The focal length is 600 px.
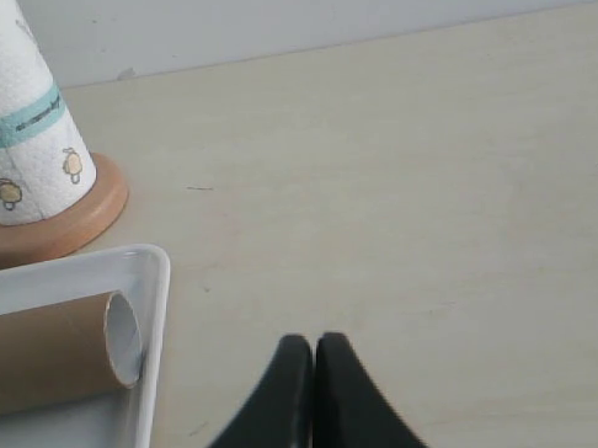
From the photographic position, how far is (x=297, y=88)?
23.25 inches

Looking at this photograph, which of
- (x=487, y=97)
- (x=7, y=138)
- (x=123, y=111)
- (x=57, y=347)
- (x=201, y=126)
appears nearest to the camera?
(x=57, y=347)

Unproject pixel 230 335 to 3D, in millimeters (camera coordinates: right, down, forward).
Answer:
(-40, 65, 354)

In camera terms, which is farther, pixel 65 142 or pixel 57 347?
pixel 65 142

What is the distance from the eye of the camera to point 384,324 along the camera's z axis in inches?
13.40

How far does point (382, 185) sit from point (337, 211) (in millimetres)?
42

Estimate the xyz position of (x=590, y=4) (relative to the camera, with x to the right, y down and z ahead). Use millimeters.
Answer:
(304, -229, 627)

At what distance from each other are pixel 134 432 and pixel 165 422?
0.052ft

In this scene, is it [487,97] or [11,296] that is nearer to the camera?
[11,296]

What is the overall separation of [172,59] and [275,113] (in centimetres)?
17.3

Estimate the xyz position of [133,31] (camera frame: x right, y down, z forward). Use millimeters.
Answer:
(-173, -202, 642)

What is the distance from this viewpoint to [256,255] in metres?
0.406

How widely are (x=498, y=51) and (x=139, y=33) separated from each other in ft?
1.203

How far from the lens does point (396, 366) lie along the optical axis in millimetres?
317

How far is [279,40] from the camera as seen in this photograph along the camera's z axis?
65.1 centimetres

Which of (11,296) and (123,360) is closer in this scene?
(123,360)

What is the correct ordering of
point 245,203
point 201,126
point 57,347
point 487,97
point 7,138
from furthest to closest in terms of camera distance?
point 201,126 → point 487,97 → point 245,203 → point 7,138 → point 57,347

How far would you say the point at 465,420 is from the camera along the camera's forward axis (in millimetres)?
287

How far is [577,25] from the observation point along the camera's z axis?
1.945ft

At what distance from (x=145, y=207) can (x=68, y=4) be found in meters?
0.280

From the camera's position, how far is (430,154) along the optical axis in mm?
464

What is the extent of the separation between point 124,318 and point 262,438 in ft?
0.898

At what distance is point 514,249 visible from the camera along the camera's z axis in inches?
14.50
